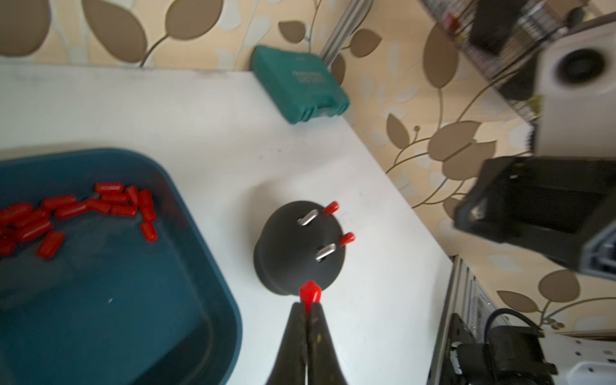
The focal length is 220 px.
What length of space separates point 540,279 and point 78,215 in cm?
94.2

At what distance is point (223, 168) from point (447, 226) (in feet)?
2.179

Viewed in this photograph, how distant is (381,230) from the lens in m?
0.510

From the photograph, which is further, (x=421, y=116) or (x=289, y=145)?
(x=421, y=116)

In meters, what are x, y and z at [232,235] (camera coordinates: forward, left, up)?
(0.314, 0.110, -0.061)

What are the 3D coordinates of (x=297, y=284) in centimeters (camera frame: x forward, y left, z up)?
(25.1, 1.1, -10.2)

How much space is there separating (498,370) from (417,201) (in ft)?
1.377

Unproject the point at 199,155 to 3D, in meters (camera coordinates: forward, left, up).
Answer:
(0.347, 0.175, 0.055)

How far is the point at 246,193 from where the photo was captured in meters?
0.361

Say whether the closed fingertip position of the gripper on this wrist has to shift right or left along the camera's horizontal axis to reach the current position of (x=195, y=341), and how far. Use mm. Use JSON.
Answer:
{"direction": "left", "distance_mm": 124}

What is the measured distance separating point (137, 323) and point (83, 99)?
0.289m

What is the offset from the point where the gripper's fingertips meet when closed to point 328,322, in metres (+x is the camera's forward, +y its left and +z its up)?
(0.236, -0.031, -0.138)

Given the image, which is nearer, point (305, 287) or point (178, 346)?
point (305, 287)

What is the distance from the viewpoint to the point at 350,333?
342 millimetres

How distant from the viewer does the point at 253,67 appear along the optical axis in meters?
0.523

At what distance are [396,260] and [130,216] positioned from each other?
0.490 meters

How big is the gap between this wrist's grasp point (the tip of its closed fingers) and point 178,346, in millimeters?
217

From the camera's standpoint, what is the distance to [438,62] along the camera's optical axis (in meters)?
0.555

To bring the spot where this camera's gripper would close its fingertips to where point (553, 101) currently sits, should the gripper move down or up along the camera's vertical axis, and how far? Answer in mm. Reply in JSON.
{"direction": "up", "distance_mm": 115}

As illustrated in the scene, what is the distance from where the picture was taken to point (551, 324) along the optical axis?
0.576 meters

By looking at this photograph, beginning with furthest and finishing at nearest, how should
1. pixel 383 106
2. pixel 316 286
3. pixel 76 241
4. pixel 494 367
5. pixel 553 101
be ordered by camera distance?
pixel 383 106 → pixel 494 367 → pixel 76 241 → pixel 553 101 → pixel 316 286

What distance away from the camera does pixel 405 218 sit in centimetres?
59.5

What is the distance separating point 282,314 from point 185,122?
1.074 feet

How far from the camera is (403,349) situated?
382 mm

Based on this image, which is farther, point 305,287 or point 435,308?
point 435,308

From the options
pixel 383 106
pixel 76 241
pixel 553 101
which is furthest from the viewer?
pixel 383 106

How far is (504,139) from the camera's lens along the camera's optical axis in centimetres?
52.4
